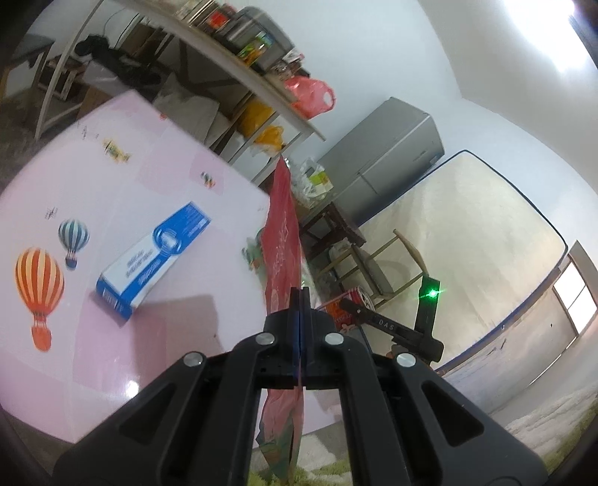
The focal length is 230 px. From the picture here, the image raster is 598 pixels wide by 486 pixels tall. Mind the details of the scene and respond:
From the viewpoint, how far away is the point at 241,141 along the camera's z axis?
1572 millimetres

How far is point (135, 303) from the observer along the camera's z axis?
15.3 cm

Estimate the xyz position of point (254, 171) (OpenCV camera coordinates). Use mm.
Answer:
(-357, -521, 1709)

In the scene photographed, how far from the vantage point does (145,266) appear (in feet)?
0.609

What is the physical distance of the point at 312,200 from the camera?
195.7 cm

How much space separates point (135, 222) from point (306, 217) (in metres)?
1.557

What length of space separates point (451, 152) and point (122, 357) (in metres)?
2.733

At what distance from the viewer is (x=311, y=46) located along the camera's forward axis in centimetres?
149.1

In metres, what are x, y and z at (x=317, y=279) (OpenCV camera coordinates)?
(0.133, 0.309, 1.714)

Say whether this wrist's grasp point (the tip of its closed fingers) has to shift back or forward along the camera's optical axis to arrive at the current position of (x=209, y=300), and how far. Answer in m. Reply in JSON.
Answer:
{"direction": "forward", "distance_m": 0.136}

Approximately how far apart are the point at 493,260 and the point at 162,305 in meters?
1.902

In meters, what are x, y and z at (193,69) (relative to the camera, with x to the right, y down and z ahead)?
(-0.754, -1.189, 1.155)

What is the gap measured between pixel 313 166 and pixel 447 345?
2.000 metres

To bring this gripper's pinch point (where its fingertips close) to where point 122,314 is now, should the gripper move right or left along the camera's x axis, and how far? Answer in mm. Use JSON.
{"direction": "left", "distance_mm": 161}

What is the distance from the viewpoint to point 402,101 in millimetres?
1847

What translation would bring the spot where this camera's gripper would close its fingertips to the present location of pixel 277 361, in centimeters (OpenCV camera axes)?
(-0.7, 0.7, -6.0)

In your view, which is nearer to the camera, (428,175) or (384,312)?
(384,312)

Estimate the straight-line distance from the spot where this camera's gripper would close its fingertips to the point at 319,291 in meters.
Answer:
1.519

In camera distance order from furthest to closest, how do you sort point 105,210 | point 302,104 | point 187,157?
1. point 302,104
2. point 187,157
3. point 105,210

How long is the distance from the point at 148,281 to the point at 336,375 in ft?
0.627

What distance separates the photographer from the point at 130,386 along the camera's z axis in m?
0.121

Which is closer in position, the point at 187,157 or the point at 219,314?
the point at 219,314

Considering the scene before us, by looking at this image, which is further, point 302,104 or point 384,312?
point 384,312

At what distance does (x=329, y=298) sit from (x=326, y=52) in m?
2.117

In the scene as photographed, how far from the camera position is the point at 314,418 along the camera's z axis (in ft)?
0.786

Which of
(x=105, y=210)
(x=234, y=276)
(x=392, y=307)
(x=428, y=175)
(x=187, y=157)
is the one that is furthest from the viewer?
(x=428, y=175)

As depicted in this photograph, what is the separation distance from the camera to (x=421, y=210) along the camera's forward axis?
5.924ft
